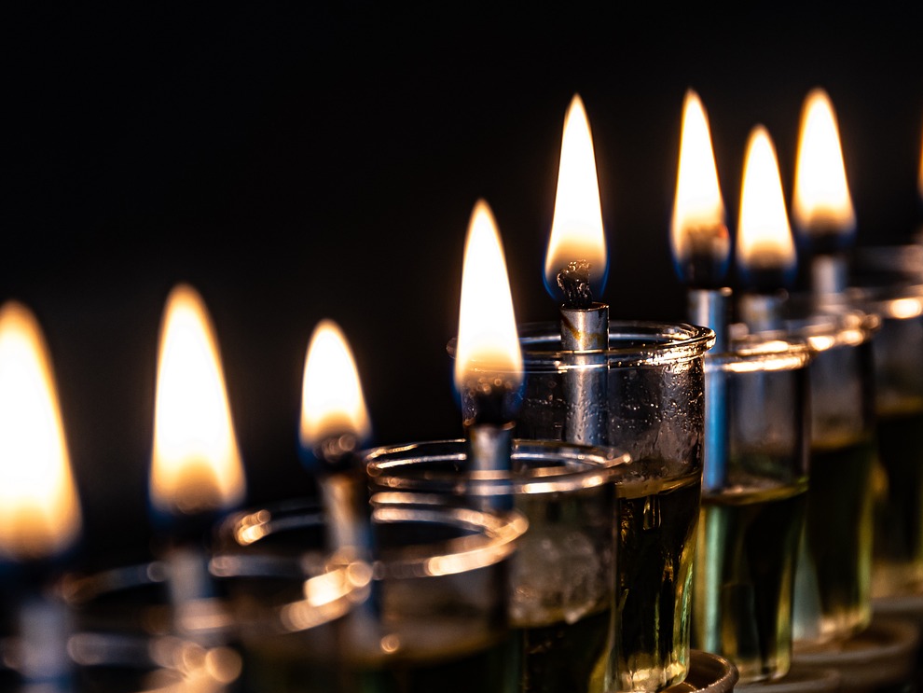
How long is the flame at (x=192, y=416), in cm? 2.4 cm
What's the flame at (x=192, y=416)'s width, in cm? 0.8 cm
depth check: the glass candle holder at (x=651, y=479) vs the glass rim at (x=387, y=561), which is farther the glass candle holder
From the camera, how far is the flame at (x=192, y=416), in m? 0.253 m
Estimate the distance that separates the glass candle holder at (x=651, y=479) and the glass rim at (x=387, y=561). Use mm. 66 mm
